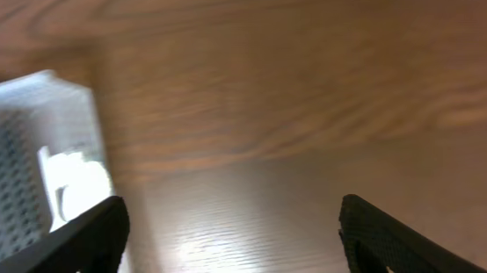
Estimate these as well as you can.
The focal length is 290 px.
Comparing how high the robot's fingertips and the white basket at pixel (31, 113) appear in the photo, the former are lower.
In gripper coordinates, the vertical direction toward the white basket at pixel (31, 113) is down.
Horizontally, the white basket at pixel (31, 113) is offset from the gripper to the left.
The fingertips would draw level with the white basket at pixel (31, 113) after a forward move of 0.298 m.
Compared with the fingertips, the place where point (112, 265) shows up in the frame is lower.
